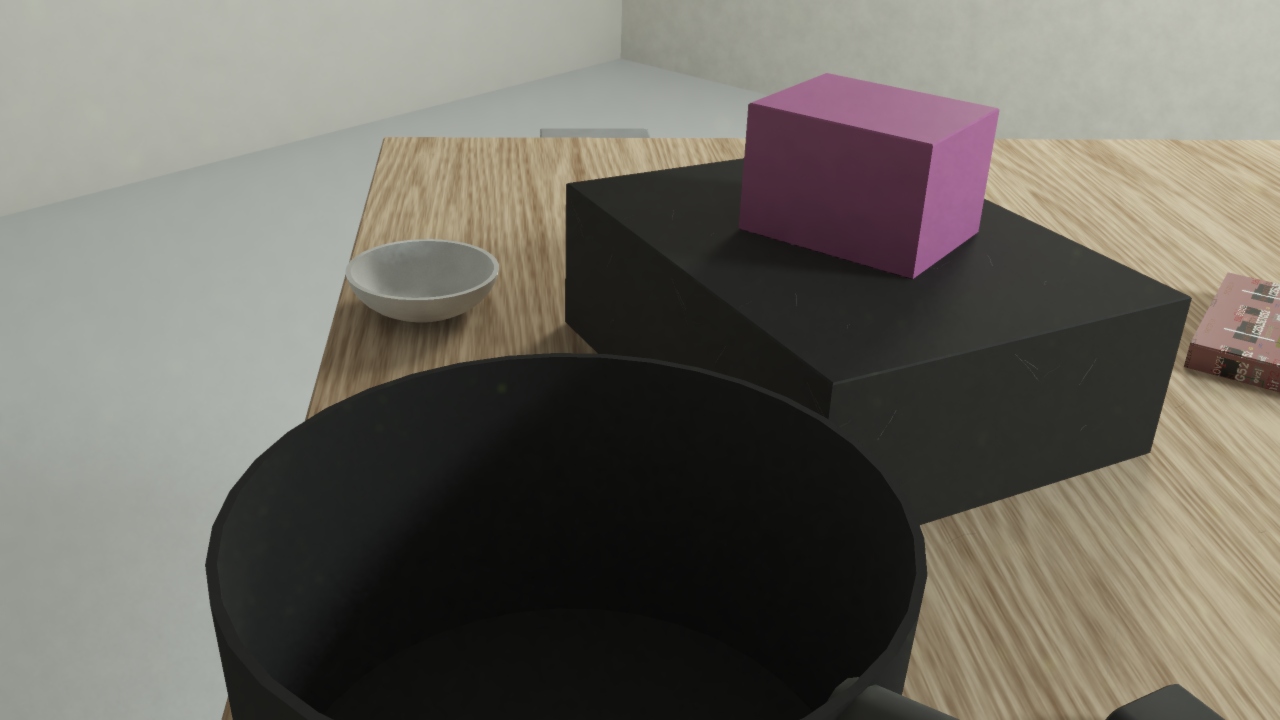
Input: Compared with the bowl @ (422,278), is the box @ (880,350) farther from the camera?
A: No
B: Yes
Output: A: No
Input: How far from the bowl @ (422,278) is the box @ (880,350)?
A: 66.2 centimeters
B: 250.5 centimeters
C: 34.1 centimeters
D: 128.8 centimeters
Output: C: 34.1 centimeters
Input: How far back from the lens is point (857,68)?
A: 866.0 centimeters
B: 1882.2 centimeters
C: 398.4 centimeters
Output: C: 398.4 centimeters
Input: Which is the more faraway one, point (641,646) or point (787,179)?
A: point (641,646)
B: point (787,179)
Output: B: point (787,179)
